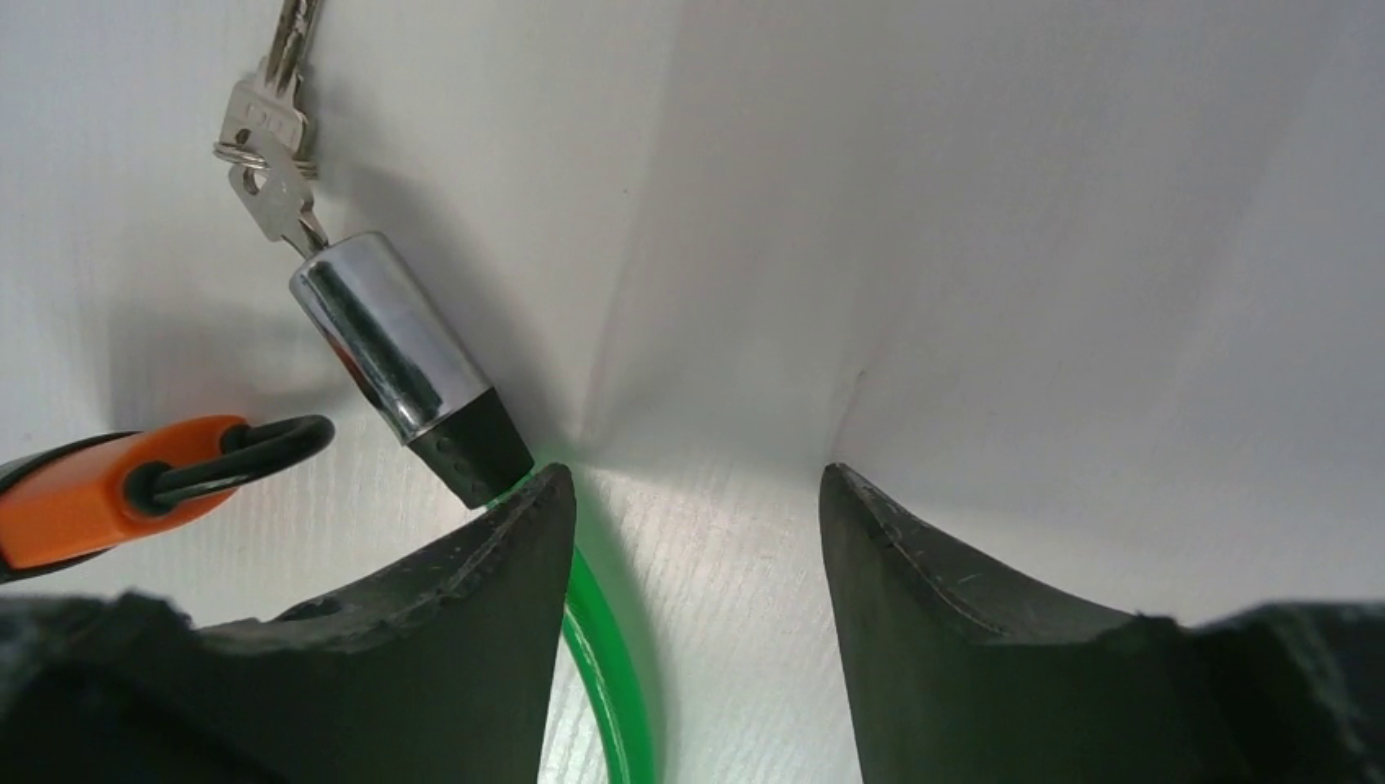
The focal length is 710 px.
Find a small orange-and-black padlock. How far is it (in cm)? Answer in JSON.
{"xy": [113, 489], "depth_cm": 13.1}
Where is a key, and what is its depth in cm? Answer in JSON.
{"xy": [271, 188], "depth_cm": 14.8}
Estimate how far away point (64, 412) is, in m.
0.17
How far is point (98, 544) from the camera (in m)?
0.13
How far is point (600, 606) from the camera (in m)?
0.17
